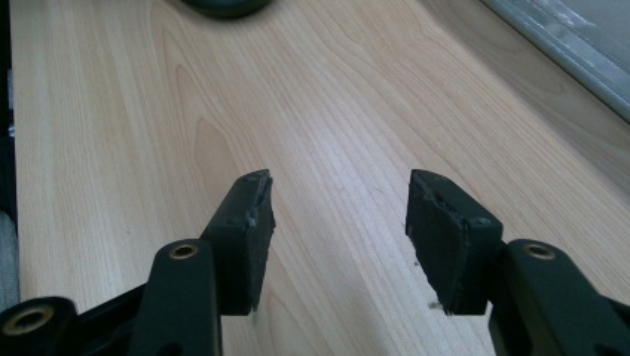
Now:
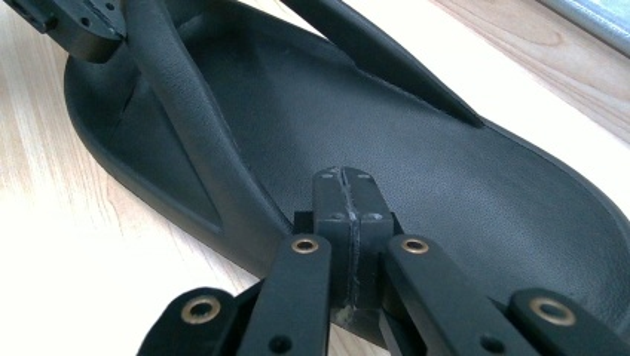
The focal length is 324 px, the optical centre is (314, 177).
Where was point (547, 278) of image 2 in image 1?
hidden
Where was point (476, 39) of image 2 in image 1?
[497, 79]
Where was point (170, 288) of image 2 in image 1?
hidden
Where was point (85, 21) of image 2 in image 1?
moved
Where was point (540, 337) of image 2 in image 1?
on the gripper
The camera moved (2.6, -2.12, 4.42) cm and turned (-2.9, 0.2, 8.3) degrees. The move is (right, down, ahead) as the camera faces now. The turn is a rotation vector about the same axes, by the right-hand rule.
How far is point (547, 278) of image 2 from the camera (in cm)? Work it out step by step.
In image 1: hidden, so can't triangulate
Estimated depth ≈ 9.9 cm
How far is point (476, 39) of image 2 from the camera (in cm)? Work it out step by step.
In image 1: (497, 79)
Lens distortion: small
Without the rotation = (497, 79) rotated by (2.9, -0.2, -8.3) degrees = (481, 35)
Disparity in x = 481 - 476 = 5 px, too small to triangulate
Estimated depth ≈ 17.1 cm
